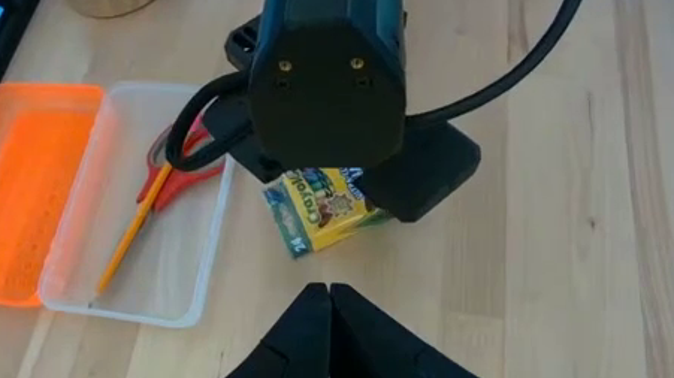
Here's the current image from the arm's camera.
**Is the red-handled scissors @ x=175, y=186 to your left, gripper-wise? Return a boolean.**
true

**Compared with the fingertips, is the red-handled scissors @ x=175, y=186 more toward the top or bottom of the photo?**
top

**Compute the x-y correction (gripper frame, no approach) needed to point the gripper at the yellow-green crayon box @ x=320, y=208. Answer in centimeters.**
right: 1.8 centimeters; down: 6.2 centimeters

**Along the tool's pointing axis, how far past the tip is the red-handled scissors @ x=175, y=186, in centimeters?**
32.3 centimeters

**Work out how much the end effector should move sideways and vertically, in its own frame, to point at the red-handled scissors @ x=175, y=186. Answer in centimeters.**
left: 10.8 centimeters; down: 5.9 centimeters

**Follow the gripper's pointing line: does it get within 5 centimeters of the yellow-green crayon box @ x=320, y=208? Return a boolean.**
false

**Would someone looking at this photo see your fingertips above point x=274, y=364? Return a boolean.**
true

